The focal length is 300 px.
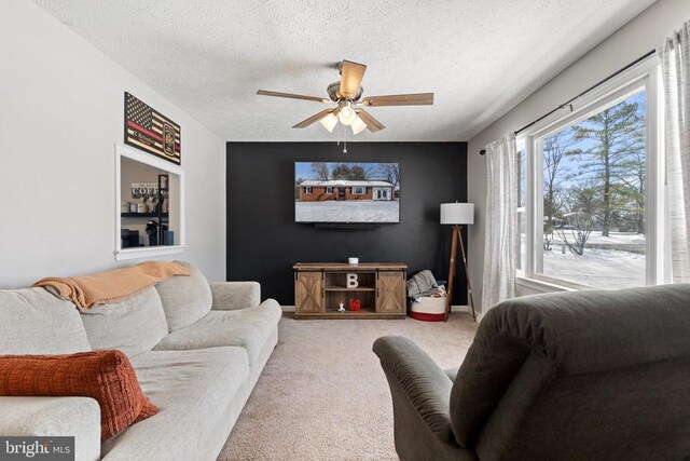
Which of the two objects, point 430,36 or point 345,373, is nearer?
point 430,36

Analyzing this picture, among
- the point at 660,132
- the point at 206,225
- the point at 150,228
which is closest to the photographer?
the point at 660,132

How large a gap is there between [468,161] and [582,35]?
2510 millimetres

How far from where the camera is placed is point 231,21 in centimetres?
189

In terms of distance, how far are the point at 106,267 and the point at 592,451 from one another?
2.84 m

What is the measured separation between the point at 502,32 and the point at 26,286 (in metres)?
3.28

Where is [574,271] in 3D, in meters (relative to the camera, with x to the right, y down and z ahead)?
(1.91, 0.34, 2.51)

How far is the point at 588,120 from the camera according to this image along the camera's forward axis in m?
2.35

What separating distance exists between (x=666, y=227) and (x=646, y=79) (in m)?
0.90

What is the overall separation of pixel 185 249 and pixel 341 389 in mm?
2300

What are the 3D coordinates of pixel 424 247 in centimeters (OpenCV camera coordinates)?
(119, 26, 453)

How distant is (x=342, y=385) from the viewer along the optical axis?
2.33 meters

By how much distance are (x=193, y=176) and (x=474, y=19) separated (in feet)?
10.4

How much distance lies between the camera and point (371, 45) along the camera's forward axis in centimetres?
214

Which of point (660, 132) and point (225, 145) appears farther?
point (225, 145)

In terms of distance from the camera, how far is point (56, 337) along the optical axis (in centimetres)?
140

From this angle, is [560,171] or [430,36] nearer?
[430,36]

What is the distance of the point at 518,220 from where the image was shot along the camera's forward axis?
10.6 feet

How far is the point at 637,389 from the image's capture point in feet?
2.11

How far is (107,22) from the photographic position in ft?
6.28

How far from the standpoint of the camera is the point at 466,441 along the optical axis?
2.57ft

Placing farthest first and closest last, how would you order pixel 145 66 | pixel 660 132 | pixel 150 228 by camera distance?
1. pixel 150 228
2. pixel 145 66
3. pixel 660 132

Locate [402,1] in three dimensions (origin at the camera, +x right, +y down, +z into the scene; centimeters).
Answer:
(33, -132, 174)
